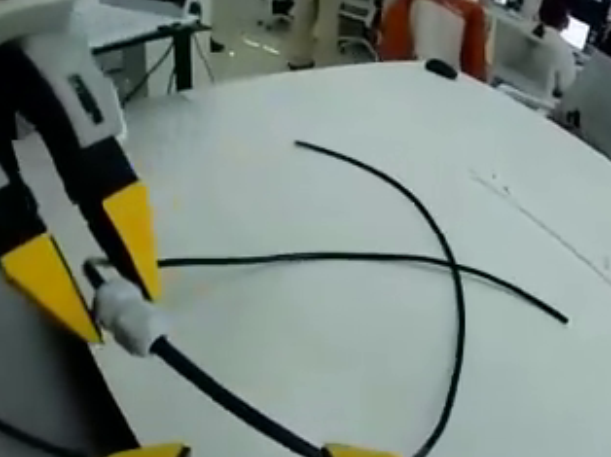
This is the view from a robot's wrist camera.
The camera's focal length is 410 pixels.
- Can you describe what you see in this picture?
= Yellow-tipped gripper jaws are beside a thick black cable with a pale fitting, over a white table where thin black cables cross, with an office area behind.
- In three-dimensional space, how far apart are the point at x=174, y=34 and the point @ x=123, y=321? Answer in centimeters.
= 57.2
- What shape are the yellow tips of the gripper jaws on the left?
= Tapered and wedge-like
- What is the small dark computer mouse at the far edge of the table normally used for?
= Controlling a computer's pointer
